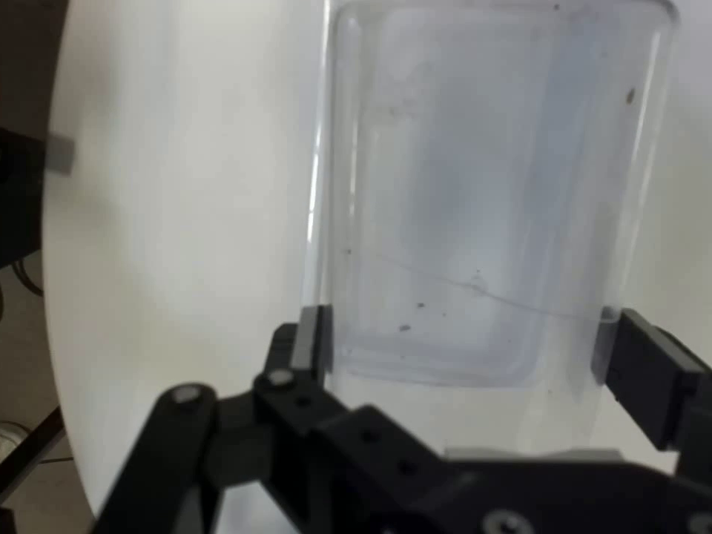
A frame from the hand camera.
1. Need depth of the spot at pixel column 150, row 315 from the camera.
10.3 in
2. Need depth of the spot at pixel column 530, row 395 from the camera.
8.7 in
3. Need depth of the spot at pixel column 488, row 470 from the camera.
3.7 in
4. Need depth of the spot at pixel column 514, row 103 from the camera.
7.6 in
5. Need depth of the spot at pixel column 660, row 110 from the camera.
7.8 in
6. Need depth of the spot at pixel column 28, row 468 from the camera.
12.8 in
